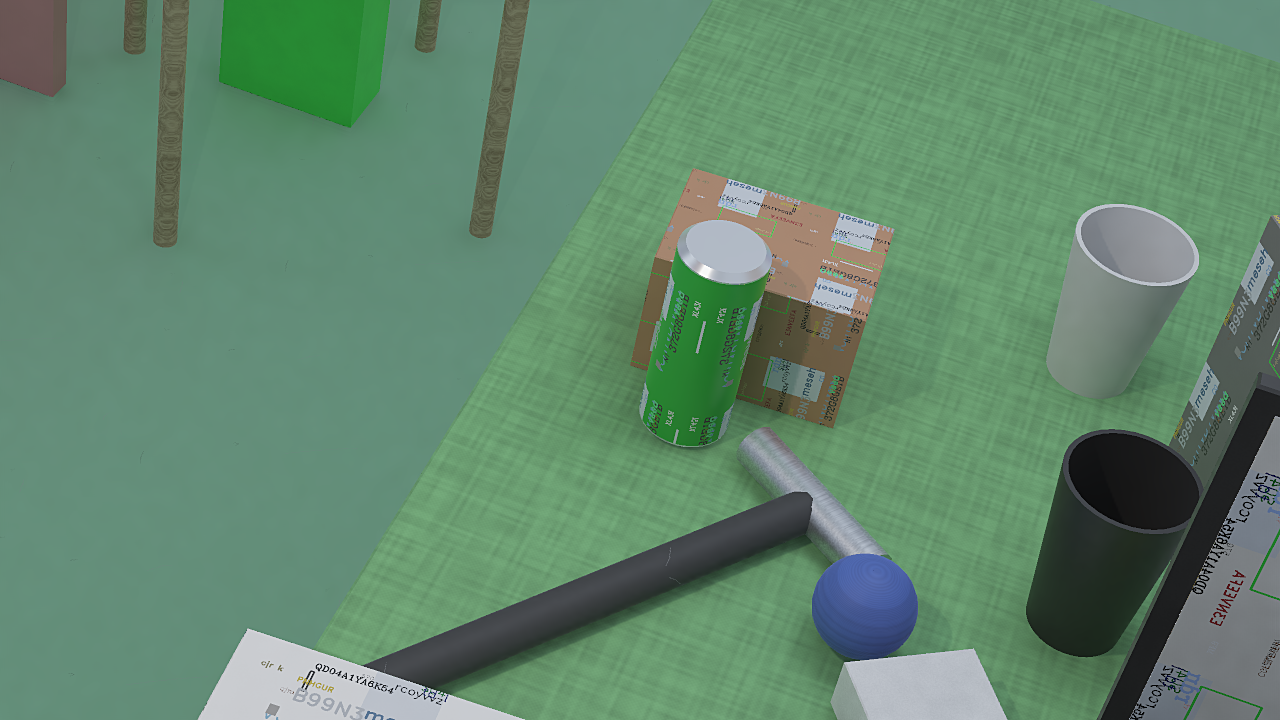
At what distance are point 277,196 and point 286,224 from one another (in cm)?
5.3

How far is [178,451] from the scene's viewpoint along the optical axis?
257.1 centimetres

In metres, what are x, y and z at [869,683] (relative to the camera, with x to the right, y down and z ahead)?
(0.118, 0.166, 1.233)

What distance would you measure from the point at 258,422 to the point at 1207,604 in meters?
1.926

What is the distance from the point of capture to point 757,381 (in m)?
1.413

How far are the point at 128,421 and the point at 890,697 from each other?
5.011ft

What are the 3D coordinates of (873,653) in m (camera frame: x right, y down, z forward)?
(0.123, 0.155, 1.264)

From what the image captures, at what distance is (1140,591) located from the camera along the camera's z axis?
4.200 ft

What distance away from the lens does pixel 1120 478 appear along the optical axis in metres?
1.309

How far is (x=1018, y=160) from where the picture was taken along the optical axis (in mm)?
1655

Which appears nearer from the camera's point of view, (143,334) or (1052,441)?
(1052,441)

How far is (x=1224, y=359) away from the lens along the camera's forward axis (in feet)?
4.501

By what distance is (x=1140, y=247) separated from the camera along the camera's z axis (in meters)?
1.473

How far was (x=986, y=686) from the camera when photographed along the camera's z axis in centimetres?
124.6

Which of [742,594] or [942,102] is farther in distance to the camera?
[942,102]

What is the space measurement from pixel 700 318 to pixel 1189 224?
47.0cm

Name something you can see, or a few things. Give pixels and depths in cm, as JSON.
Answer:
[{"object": "cup", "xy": [1115, 305], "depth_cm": 142.2}, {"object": "hammer", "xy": [648, 570], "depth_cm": 127.9}]

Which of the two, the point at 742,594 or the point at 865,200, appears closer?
the point at 742,594
